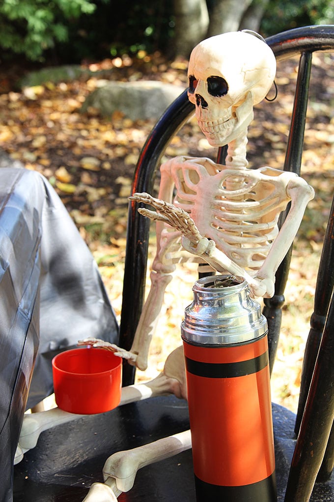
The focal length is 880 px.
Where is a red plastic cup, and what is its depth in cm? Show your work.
Location: (87, 380)
Edge pixels: (53, 377), (121, 384)
Apparent size = √((121 − 53)² + (384 − 377)²) = 68 px
True size ≈ 9.0 cm
Depth = focal length × true size / apparent size = 880 × 9.0 / 68 = 116.5 cm
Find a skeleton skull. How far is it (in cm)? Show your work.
Location: (229, 83)
Edge pixels: (210, 144), (244, 32)
Apparent size = √((244 − 210)² + (144 − 32)²) = 117 px
True size ≈ 14.3 cm
Depth = focal length × true size / apparent size = 880 × 14.3 / 117 = 107.6 cm
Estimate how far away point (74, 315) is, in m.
1.512
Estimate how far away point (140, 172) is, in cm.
125.5
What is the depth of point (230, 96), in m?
1.071
